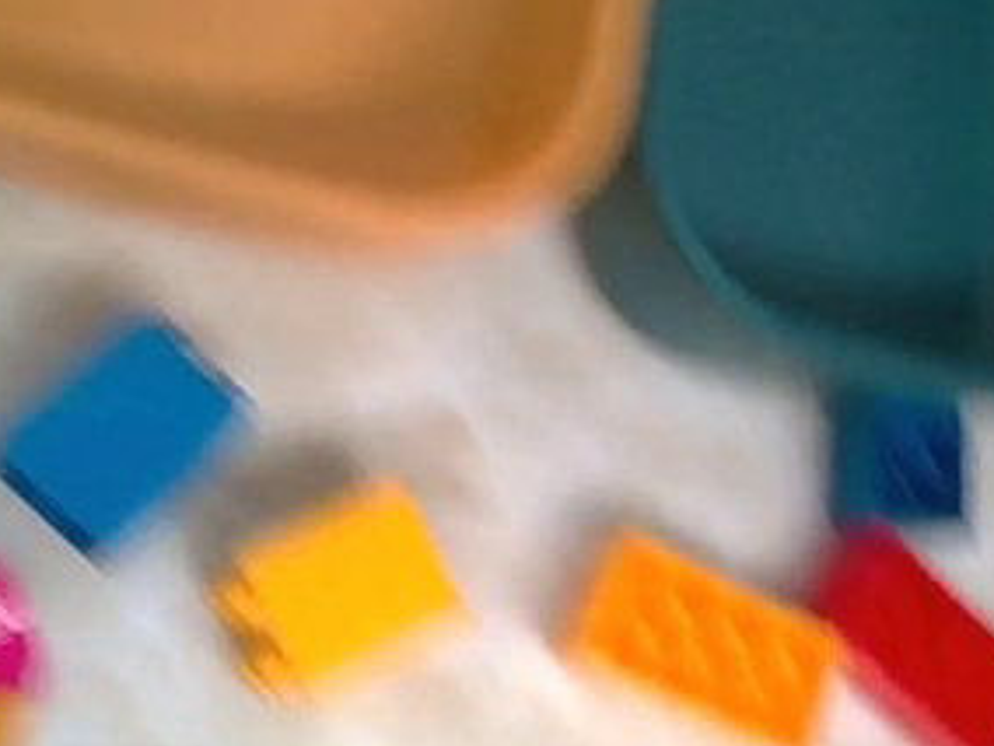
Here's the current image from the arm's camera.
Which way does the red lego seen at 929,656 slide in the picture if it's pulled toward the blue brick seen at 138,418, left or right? Left.
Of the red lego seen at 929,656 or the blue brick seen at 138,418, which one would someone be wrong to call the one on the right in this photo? The blue brick.
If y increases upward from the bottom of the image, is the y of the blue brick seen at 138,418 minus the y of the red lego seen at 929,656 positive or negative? Positive.
